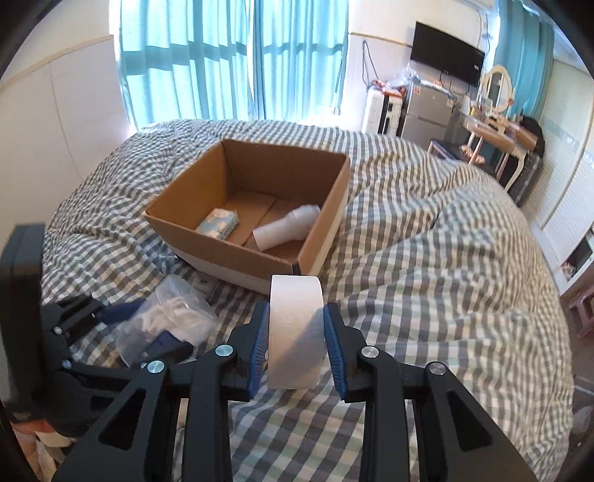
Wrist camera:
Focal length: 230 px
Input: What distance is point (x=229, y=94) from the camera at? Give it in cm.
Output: Roughly 150.8 cm.
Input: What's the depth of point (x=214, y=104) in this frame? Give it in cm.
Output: Maybe 139.2 cm.
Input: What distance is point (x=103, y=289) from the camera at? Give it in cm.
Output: I'd estimate 21.5 cm.
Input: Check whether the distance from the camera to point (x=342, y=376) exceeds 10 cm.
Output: nope
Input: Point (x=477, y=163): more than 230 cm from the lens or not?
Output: nope
